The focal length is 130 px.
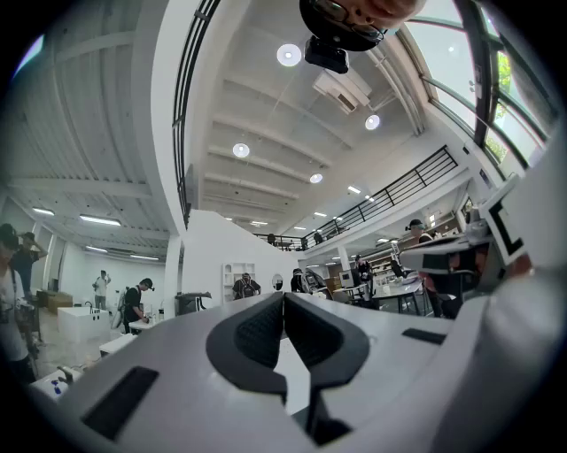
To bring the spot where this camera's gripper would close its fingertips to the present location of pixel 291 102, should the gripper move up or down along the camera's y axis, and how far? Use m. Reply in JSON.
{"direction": "up", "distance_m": 4.219}

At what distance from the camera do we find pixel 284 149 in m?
5.713

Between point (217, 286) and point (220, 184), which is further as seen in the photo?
point (220, 184)

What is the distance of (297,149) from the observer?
5473 millimetres

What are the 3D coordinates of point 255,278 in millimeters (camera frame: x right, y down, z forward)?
(-937, 1738, 4278)

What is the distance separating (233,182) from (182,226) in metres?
4.455

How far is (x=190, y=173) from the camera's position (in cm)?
438.2

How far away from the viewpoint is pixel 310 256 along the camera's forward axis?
24.608 feet

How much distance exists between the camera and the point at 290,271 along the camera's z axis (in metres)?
5.368

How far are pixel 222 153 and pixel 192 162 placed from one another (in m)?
1.679

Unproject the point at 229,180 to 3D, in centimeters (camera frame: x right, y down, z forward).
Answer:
(-285.8, -249.1, 665.8)

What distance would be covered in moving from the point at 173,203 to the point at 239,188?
5.671m

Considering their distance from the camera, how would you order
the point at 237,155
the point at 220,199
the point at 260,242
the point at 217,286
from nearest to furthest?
1. the point at 217,286
2. the point at 237,155
3. the point at 260,242
4. the point at 220,199

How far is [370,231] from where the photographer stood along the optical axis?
4.805 metres

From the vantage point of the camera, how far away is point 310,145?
5.494 meters

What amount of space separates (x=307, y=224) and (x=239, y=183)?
6.093 meters

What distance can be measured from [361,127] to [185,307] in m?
8.055

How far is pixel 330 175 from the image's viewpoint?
22.734 feet

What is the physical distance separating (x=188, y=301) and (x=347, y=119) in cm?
743.3

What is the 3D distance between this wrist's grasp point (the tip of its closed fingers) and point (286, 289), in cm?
533.5

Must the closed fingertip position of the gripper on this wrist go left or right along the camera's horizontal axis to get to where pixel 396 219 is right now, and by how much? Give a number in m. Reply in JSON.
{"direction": "right", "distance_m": 4.035}

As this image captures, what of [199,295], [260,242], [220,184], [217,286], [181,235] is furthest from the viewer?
[220,184]

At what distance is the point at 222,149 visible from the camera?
5.137 meters

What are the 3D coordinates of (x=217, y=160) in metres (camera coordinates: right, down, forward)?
(-3.125, -3.138, 5.603)

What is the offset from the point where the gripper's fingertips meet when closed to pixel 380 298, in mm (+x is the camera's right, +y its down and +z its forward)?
(1398, 996, 1449)

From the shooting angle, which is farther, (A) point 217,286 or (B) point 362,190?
(B) point 362,190

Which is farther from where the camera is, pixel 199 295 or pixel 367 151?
pixel 367 151
